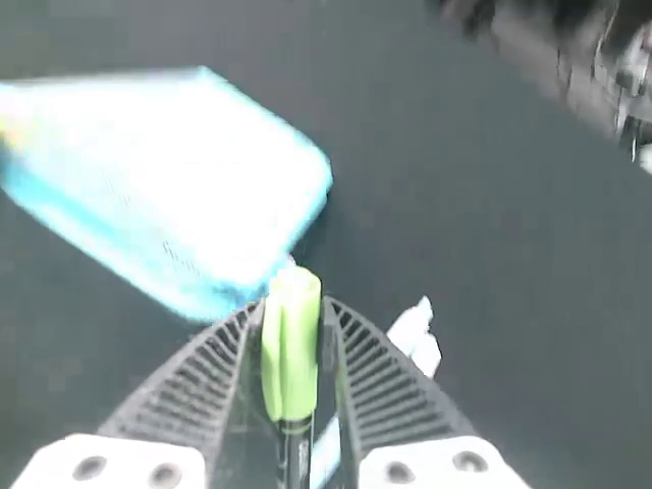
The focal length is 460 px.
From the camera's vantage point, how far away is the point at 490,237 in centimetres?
37.1

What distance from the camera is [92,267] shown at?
0.32 meters

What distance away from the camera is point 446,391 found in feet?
1.06

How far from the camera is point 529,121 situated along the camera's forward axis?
0.42 metres

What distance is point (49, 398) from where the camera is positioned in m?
0.29

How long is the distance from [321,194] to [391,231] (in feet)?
0.21

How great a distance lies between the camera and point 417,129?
40.2cm

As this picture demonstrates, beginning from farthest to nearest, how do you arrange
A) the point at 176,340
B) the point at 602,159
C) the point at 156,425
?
the point at 602,159
the point at 176,340
the point at 156,425

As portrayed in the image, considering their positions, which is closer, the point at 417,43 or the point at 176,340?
the point at 176,340

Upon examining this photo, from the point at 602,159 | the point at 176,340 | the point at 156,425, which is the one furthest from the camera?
the point at 602,159

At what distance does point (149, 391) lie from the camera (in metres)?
0.09

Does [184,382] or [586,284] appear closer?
[184,382]

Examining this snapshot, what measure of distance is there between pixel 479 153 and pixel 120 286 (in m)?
0.31

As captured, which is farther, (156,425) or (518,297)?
(518,297)

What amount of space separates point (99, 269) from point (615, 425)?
1.244 ft

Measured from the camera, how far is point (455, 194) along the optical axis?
0.38 metres

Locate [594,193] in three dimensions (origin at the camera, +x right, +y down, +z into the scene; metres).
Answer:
(0.234, -0.040, 0.397)

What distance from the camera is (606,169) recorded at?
407 millimetres

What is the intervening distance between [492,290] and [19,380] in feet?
1.09

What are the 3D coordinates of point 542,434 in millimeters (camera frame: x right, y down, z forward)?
(153, 133, 318)

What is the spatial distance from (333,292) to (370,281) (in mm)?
30

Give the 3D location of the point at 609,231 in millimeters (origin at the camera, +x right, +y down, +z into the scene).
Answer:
(240, -7, 385)

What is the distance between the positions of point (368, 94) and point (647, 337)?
29.6 cm
